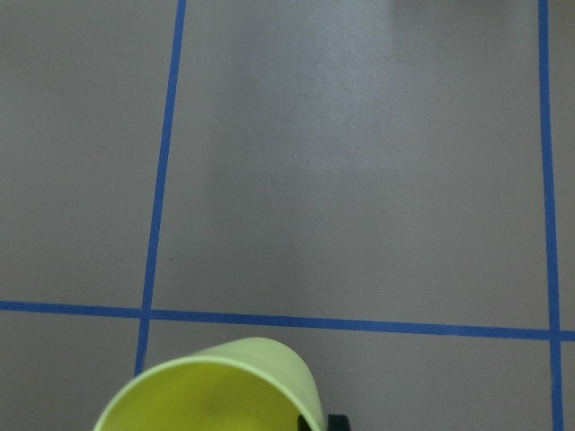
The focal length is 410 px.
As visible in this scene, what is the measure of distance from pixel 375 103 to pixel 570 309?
283mm

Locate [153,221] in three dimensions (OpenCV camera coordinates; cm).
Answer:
(-14.2, 0.8, 43.9)

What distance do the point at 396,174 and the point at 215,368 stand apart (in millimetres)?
312

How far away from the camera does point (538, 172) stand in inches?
16.77

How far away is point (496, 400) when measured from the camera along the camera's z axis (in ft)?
1.286

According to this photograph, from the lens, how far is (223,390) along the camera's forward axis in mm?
189

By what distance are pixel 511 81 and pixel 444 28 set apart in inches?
3.67

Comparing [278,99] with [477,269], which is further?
[278,99]

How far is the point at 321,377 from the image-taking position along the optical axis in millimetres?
404

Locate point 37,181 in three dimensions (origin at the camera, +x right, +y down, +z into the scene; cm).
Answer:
(-27.4, -3.5, 45.3)

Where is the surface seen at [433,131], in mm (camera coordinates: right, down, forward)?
(155, -88, 439)

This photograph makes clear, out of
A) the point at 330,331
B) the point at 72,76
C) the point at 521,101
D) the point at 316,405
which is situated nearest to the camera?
the point at 316,405

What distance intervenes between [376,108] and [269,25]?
15.5cm

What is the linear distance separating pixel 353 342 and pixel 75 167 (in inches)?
13.78

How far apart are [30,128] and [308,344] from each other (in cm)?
38.6

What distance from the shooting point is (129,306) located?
42.5cm

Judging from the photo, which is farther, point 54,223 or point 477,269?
point 54,223

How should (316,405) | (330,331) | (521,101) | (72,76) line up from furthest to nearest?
(72,76), (521,101), (330,331), (316,405)

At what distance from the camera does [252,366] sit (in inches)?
5.55

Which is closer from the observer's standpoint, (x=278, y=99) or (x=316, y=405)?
(x=316, y=405)

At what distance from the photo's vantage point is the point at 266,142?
44.7 centimetres

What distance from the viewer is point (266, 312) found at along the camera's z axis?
41.7 cm

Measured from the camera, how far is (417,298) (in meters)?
0.412
